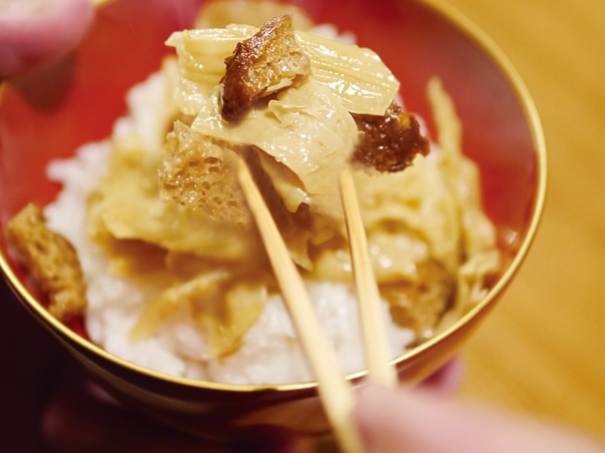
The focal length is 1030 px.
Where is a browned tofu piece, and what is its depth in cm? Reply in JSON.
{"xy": [48, 262], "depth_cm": 22.0}
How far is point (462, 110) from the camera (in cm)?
25.0
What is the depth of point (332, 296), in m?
0.223
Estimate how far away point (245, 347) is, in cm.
22.2
